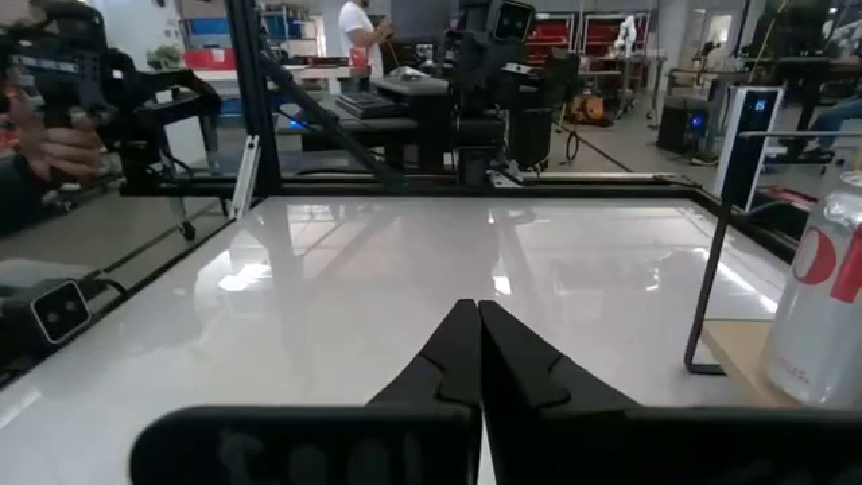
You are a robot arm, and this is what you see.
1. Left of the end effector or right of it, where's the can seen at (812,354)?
right
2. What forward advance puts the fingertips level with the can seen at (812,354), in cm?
9.9 centimeters
